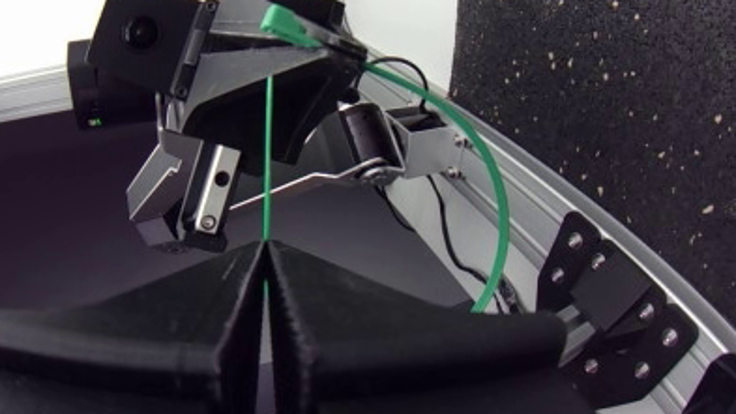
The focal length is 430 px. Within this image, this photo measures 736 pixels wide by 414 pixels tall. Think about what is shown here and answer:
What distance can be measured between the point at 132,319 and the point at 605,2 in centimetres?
35.1

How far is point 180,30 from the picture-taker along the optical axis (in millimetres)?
162

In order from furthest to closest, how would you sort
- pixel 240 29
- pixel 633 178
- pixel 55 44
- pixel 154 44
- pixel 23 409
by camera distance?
1. pixel 55 44
2. pixel 633 178
3. pixel 154 44
4. pixel 240 29
5. pixel 23 409

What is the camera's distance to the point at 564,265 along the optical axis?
0.338 metres

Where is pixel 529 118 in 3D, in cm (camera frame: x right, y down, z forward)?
(15.9, -7.8, 38.7)

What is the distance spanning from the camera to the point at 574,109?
13.11 inches

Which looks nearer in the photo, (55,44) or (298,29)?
(298,29)

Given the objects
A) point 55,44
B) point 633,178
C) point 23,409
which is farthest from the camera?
point 55,44

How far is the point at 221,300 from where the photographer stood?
2.41 inches

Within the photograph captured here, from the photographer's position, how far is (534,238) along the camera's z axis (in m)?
0.389

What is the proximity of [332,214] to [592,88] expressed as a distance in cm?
50.0

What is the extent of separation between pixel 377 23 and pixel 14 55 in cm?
65.2

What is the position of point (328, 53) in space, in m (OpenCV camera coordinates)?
(-0.008, -0.035, 0.092)

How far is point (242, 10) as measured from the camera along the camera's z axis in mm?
125

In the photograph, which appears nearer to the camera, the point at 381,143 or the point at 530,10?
the point at 530,10

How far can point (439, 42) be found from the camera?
0.505m

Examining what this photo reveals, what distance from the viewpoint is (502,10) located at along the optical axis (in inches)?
14.62

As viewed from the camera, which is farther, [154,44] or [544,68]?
[544,68]

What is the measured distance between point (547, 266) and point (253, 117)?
11.95 inches

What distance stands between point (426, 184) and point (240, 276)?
0.553 m

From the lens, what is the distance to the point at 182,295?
0.060m

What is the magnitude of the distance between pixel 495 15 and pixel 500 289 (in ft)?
0.978

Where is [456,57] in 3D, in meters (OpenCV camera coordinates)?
(0.106, -0.166, 0.461)
